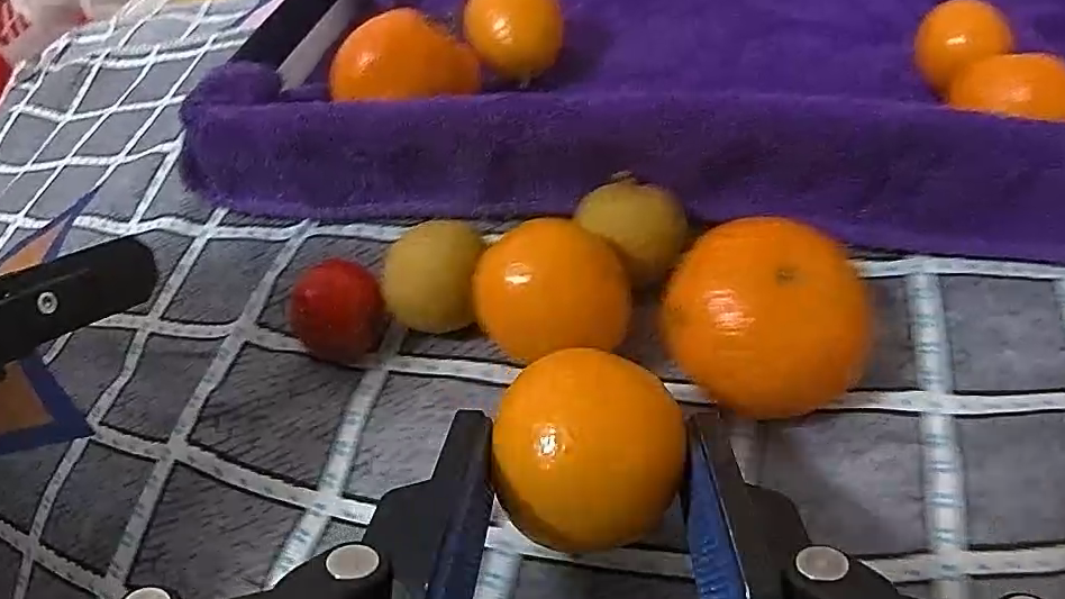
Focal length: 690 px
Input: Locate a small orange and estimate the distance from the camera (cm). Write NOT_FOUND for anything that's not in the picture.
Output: [589, 470], 9.9 centimeters
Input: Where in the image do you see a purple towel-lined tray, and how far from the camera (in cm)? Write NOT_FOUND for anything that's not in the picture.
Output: [744, 166], 15.4 centimeters
